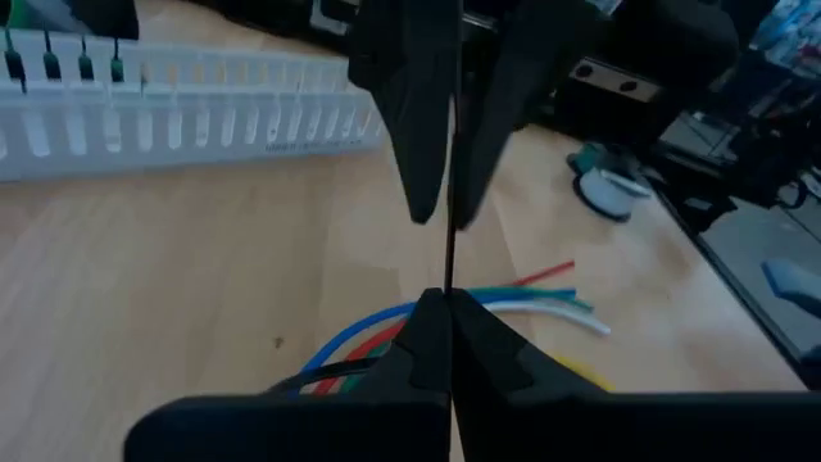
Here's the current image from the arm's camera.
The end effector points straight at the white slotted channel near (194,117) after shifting 12.8 cm to the left and 3.9 cm up.
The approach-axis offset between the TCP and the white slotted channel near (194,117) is 13.3 cm.
